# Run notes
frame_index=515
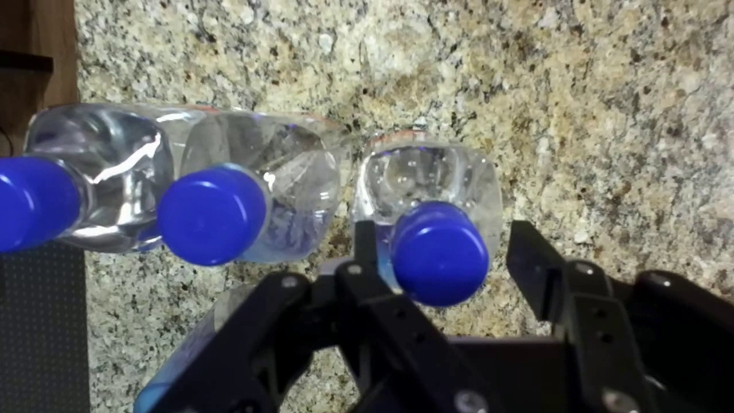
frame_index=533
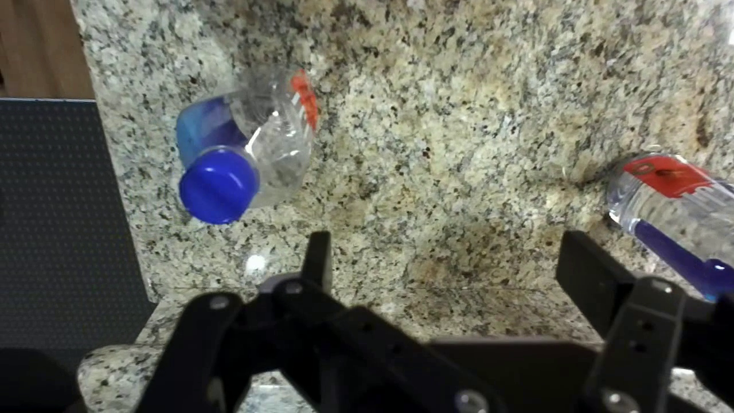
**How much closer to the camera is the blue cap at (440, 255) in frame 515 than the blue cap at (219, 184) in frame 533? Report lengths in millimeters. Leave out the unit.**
54

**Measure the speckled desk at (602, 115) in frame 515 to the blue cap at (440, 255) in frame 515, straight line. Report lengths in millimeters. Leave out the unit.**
230

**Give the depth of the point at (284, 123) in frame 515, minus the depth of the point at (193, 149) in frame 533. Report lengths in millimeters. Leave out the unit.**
-35

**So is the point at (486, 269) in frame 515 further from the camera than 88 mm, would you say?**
Yes

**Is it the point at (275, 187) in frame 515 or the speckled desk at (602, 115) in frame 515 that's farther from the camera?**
speckled desk at (602, 115) in frame 515

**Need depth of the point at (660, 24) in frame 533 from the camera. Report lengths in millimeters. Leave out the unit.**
325

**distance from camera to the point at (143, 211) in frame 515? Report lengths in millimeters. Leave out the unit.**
171

